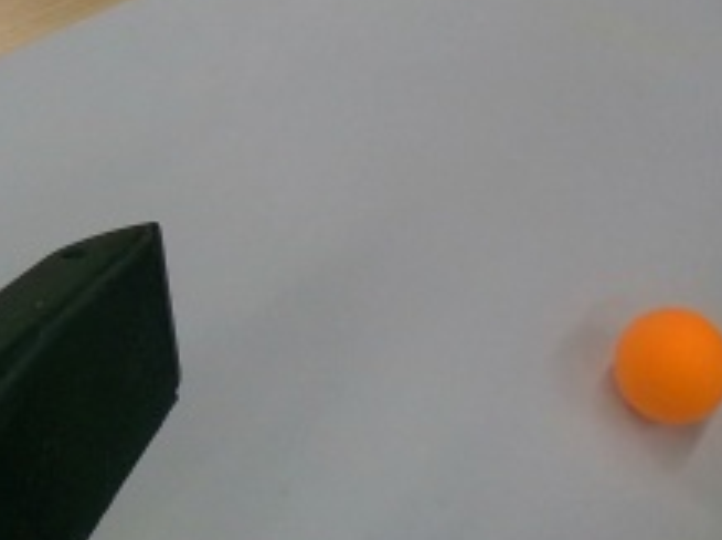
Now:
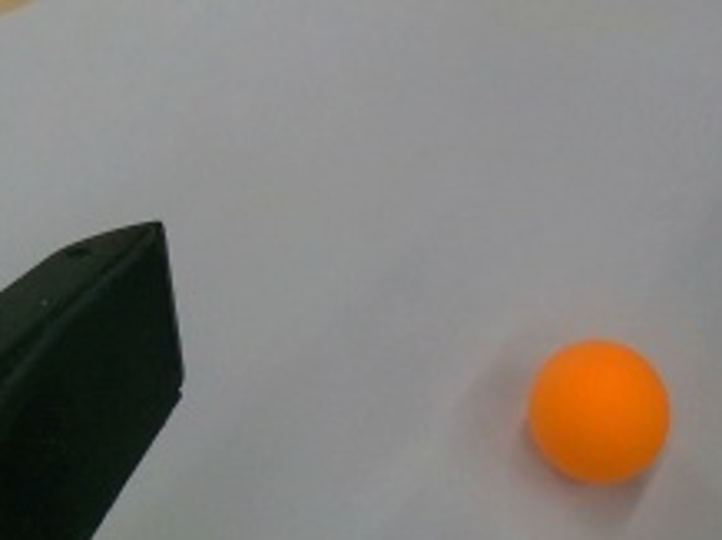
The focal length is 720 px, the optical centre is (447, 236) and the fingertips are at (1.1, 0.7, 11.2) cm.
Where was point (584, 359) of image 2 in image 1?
[663, 321]
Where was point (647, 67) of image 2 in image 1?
[705, 90]
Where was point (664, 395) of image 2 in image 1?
out of view
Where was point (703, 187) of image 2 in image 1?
out of view
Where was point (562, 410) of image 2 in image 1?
[645, 361]
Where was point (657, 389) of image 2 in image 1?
out of view
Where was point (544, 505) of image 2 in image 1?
[622, 439]
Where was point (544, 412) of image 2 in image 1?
[628, 362]
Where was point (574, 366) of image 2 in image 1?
[655, 326]
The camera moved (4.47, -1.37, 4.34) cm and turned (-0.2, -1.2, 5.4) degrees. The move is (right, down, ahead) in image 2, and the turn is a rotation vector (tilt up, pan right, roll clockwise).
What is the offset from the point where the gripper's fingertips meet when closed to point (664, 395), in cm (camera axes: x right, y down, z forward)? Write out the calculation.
Match in image 1: out of view, so can't triangulate
Estimated depth ≈ 20.0 cm
Right of the camera = (x − centre x) × depth ÷ focal length = (664 − 447) × 20.0 ÷ 720 = 6.0 cm
Down from the camera = (y − centre y) × depth ÷ focal length = (395 − 236) × 20.0 ÷ 720 = 4.4 cm
From the fingertips = (right, down, depth) − fingertips = (6.0, 4.4, 20.0) − (1.1, 0.7, 11.2) = (4.9, 3.7, 8.8) cm
Between the fingers? no
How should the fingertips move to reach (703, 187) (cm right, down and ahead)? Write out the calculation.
Match in image 1: out of view, so can't triangulate
Estimated depth ≈ 29.6 cm
Right of the camera = (x − centre x) × depth ÷ focal length = (703 − 447) × 29.6 ÷ 720 = 10.5 cm
Down from the camera = (y − centre y) × depth ÷ focal length = (187 − 236) × 29.6 ÷ 720 = -2.0 cm
From the fingertips = (right, down, depth) − fingertips = (10.5, -2.0, 29.6) − (1.1, 0.7, 11.2) = (9.4, -2.7, 18.4) cm
Between the fingers? no
